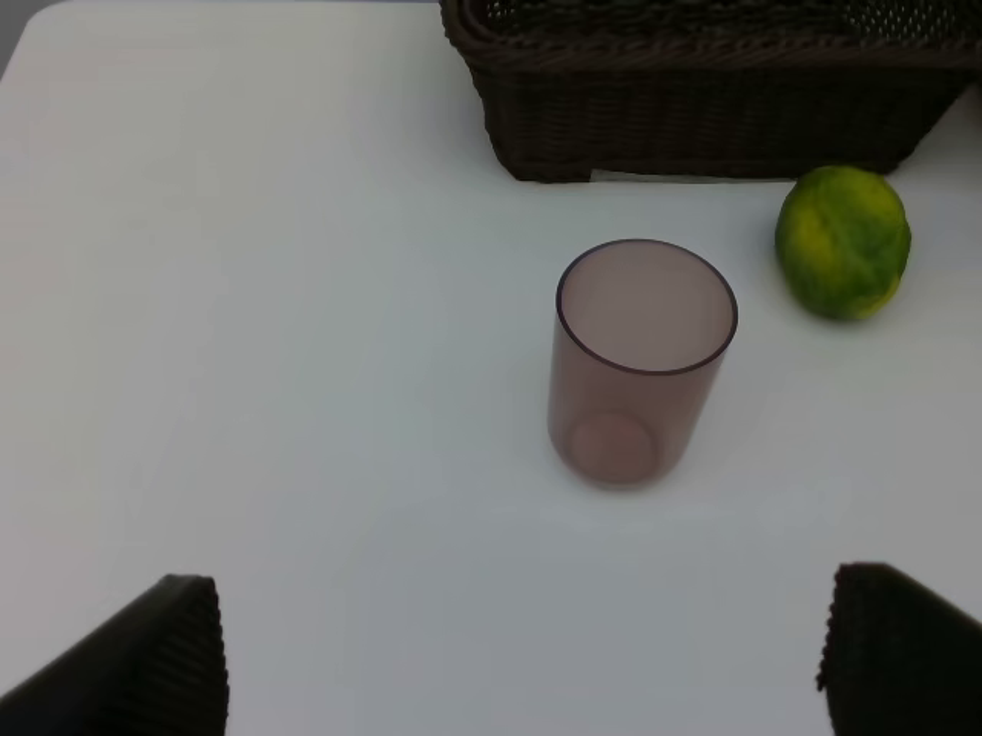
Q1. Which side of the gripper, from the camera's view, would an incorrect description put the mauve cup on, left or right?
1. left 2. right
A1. 1

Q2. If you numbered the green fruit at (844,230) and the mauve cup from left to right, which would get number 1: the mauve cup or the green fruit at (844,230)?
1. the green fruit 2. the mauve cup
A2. 2

